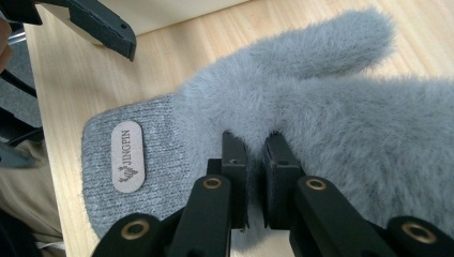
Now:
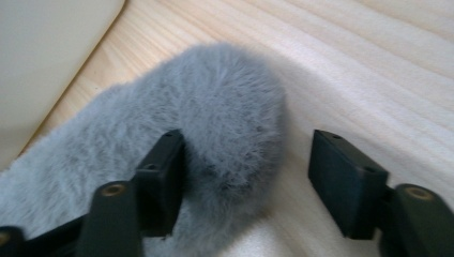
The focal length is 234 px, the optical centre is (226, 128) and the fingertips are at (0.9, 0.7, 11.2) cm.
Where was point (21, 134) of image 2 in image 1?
[167, 19]
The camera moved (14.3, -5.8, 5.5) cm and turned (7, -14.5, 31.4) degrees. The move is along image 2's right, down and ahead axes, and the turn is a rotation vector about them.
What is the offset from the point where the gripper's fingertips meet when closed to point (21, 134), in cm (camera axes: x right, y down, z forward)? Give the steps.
Same point in image 1: (167, 19)
Lens distortion: small
Corrected for the turn = (167, 19) rotated by (-7, 14.5, -31.4) degrees = (190, 82)
Parallax in x = 190 - 21 = 169 px
Pixels from centre = 190 - 226 = -36 px
Depth = (focal length * move right - pixels from centre * move ahead) / parallax = (234 * 14.3 - (-36) * 5.5) / 169 = (3346.2 - (-198)) / 169 = 3544.2 / 169 = 21.0 cm
Right of the camera ≈ -18.6 cm
Down from the camera ≈ 0.5 cm
Offset = (right, down, depth) - fingertips = (-18.6, 0.5, 21.0) - (0.9, 0.7, 11.2) = (-19.5, -0.2, 9.8) cm
Between the fingers? no
